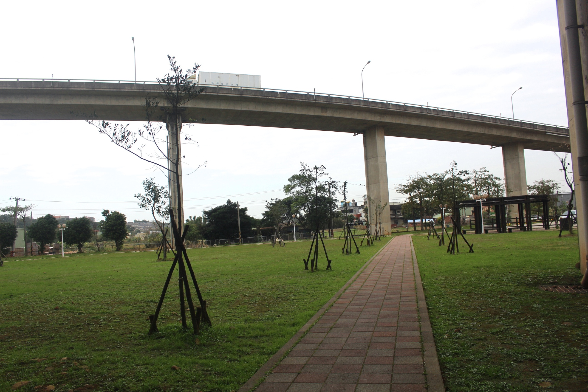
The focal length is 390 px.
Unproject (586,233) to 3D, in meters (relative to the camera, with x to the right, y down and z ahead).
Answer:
(5.47, 0.71, 7.34)

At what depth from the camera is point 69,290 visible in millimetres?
10688

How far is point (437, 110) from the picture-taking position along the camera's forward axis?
142ft

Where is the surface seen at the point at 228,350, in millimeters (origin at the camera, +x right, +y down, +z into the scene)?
(-746, 1760, 4484)

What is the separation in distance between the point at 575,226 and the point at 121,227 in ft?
150

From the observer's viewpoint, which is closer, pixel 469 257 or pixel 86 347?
pixel 86 347

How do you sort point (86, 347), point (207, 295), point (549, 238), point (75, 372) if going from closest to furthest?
point (75, 372), point (86, 347), point (207, 295), point (549, 238)

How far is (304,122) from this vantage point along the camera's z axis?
137 feet

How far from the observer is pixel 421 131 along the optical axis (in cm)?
4609

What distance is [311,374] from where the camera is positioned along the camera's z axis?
355 centimetres

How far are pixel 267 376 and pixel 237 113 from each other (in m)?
35.8

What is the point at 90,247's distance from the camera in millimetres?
50250

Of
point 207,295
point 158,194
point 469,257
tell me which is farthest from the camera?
point 158,194

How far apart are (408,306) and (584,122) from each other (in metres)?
4.34

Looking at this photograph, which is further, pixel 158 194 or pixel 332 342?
pixel 158 194

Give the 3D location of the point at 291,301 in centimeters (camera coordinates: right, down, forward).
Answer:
(-5, 196, 725)

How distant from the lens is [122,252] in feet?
133

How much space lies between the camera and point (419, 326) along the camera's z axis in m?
4.91

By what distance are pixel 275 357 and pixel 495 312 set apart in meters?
3.34

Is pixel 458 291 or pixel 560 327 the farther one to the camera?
pixel 458 291

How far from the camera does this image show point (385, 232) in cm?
4378

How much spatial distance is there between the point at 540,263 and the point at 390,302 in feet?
19.5

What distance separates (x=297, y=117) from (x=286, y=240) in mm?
21701
